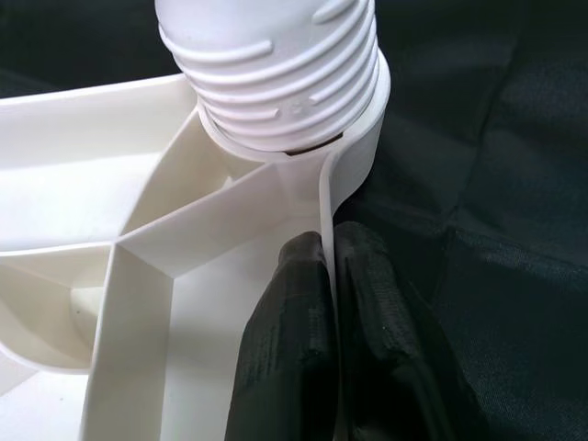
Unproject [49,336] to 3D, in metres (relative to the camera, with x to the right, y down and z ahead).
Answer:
(-0.087, 0.041, 0.131)

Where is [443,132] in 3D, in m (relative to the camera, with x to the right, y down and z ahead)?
(0.054, -0.032, 0.137)

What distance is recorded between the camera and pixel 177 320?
133 mm

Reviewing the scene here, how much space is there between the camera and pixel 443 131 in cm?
13.8

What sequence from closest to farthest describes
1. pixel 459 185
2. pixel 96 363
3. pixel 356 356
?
1. pixel 356 356
2. pixel 96 363
3. pixel 459 185

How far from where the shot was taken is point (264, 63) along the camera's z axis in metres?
0.081

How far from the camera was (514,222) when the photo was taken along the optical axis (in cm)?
11.7

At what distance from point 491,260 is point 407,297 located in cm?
6.4

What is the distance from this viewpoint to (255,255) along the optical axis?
134 mm

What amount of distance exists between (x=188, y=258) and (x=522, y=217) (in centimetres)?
11.1

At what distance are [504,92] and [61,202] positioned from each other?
0.648ft

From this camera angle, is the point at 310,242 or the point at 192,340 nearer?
the point at 310,242

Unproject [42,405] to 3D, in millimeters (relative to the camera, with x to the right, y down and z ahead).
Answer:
(-94, 69, 138)

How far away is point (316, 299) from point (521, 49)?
0.143 meters

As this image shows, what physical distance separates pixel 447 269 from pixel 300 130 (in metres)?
0.063

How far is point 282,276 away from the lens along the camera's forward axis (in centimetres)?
7.2

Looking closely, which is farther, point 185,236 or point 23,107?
point 23,107

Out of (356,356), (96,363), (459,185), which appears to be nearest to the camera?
(356,356)

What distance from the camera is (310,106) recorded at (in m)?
0.091

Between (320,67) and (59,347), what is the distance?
0.126m

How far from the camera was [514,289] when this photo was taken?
0.109 metres

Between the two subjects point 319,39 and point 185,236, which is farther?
point 185,236

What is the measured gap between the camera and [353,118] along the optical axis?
0.318ft
